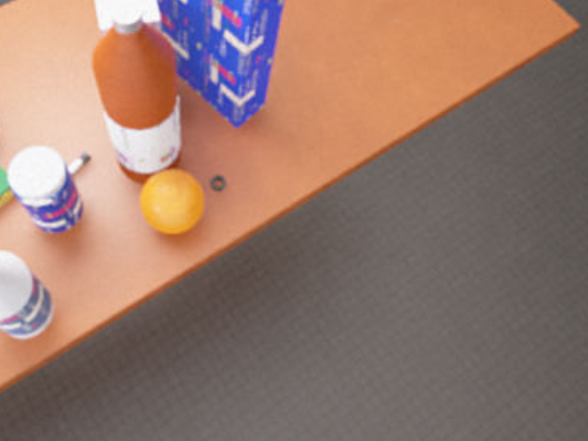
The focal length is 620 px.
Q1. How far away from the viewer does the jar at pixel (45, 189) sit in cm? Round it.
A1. 67

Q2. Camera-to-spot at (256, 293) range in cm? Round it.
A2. 159

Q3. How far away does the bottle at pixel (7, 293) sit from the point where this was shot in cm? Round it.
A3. 60

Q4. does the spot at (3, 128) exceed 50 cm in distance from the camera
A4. Yes.

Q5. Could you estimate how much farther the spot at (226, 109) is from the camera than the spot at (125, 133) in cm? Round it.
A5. 16

